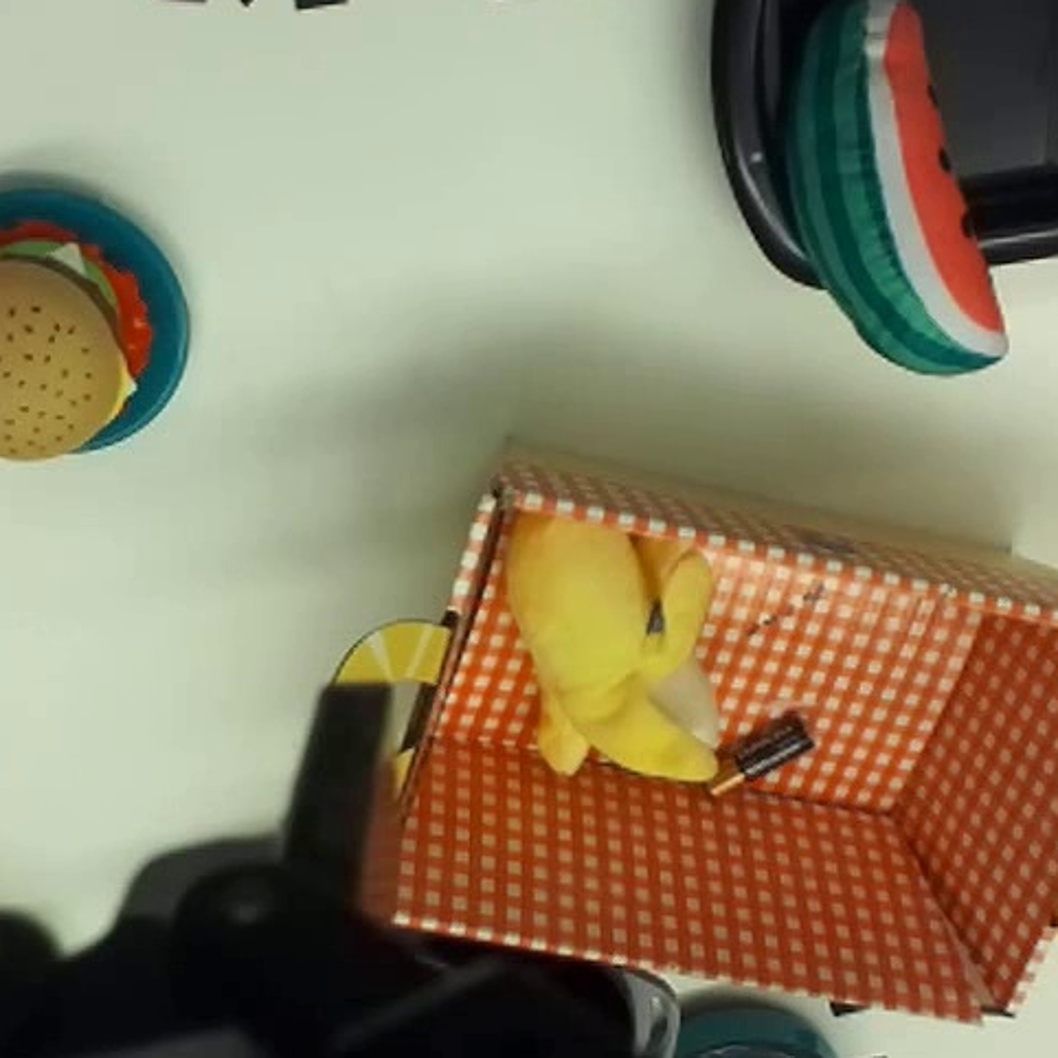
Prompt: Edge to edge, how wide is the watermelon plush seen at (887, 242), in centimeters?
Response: 5.1 cm

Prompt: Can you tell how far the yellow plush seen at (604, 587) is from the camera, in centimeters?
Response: 58.7 cm

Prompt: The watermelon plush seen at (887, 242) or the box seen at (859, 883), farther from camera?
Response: the box

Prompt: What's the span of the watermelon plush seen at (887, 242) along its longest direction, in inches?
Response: 4.8 in

